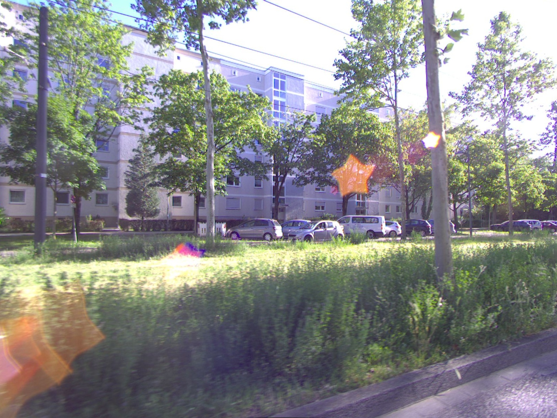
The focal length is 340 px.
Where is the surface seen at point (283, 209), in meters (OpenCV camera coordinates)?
(0.76, 0.07, 46.20)

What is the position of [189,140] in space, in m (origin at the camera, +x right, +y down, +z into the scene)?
(-5.82, -4.34, 22.72)

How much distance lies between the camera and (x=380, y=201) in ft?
192

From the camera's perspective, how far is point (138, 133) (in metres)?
36.6

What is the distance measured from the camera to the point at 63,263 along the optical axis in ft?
31.3

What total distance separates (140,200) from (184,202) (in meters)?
8.32

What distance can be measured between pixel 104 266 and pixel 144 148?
90.1ft

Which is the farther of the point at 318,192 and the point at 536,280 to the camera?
the point at 318,192

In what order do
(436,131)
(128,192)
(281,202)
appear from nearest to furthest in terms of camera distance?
(436,131) < (128,192) < (281,202)

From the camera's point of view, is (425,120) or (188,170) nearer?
(425,120)

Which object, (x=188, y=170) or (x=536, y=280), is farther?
(x=188, y=170)

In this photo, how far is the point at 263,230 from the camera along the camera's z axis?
964 inches

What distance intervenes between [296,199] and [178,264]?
126 ft

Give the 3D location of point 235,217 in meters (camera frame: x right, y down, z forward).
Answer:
(-4.62, 0.85, 36.66)

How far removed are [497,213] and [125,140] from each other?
63.3 meters

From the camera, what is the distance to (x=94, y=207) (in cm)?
3598

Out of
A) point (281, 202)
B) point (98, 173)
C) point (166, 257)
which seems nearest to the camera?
point (166, 257)

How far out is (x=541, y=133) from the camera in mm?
35280

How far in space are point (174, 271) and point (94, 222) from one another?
85.4ft

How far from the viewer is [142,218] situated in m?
32.1

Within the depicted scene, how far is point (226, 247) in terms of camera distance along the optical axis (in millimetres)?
12906

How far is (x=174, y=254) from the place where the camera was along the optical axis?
11.3m

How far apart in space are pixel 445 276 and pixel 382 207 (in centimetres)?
5652
